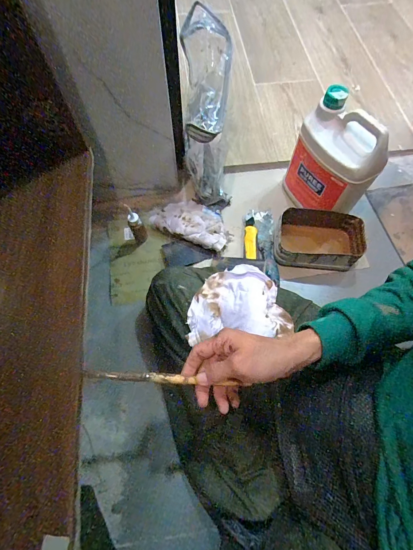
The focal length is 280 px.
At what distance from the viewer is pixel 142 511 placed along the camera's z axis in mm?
479

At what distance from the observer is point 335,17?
3.415 feet

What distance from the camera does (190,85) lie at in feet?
2.430

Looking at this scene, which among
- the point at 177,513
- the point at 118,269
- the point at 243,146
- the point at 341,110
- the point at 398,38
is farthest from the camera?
the point at 398,38

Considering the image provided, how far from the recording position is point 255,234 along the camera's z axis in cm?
66.5

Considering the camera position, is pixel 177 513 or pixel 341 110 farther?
pixel 341 110

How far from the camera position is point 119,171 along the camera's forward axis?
2.121ft

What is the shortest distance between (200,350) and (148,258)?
360mm

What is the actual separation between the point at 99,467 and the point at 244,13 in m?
1.537

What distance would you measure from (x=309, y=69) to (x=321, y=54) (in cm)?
7.3

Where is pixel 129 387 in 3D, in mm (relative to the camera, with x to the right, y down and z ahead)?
(-147, 215, 544)

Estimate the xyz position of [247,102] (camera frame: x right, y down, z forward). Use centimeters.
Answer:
(12.2, -52.0, 85.6)

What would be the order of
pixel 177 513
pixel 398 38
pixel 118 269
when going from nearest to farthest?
pixel 177 513
pixel 118 269
pixel 398 38

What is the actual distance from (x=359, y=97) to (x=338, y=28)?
0.375 m

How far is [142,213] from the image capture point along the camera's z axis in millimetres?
722

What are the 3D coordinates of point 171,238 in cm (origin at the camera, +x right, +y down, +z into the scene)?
(-8.3, -8.8, 68.1)

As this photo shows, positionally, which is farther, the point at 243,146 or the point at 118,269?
the point at 243,146

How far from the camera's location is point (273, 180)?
0.769 meters

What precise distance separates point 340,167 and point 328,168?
26 millimetres

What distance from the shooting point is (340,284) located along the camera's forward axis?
0.636 meters

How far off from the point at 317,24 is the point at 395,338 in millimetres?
1221

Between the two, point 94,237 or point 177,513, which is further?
point 94,237

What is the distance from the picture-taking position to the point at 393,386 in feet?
1.051
